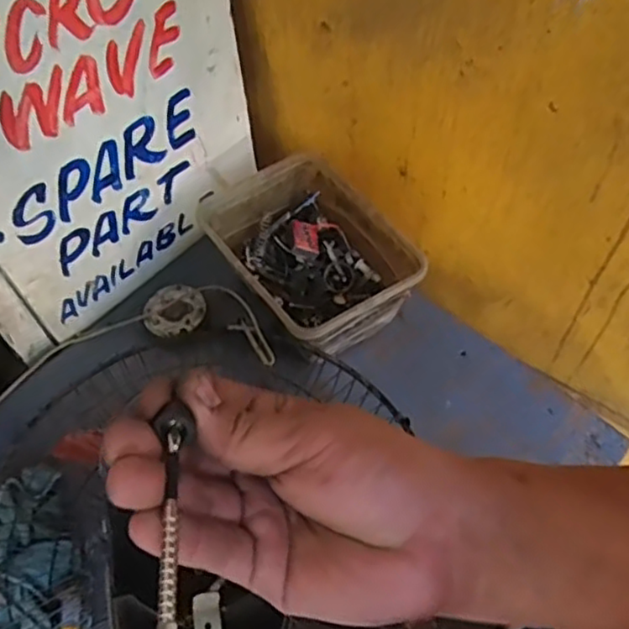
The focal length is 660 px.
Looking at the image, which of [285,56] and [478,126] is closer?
[478,126]

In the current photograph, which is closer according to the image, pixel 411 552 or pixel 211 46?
pixel 411 552

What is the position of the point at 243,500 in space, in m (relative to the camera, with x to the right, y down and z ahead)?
(-0.030, 0.077, 0.277)

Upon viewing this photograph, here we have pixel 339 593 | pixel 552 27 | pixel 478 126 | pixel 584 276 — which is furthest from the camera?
pixel 584 276

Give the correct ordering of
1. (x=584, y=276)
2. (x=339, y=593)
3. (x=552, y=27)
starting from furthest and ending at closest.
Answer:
(x=584, y=276)
(x=552, y=27)
(x=339, y=593)

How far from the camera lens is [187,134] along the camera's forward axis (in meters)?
0.912

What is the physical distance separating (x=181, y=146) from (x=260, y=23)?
7.69 inches

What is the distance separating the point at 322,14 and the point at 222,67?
15.3cm

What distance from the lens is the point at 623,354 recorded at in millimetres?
949

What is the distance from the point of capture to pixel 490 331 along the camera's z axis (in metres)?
1.095

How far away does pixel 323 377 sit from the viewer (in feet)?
2.725

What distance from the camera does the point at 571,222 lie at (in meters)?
0.820

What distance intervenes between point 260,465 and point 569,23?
1.874ft

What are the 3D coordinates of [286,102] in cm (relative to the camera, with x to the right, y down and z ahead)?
(-4.0, -30.8, 96.5)

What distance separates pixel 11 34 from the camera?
642 mm

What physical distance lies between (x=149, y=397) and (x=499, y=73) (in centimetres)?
60.9

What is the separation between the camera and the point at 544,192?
809mm

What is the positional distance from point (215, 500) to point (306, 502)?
38 millimetres

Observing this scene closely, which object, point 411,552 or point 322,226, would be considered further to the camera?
point 322,226

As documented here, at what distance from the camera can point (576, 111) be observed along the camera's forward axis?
699 millimetres

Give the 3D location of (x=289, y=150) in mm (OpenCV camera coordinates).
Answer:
(-39, -257, 1039)

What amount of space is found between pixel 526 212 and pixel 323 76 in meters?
0.322

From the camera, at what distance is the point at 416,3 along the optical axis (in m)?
0.724
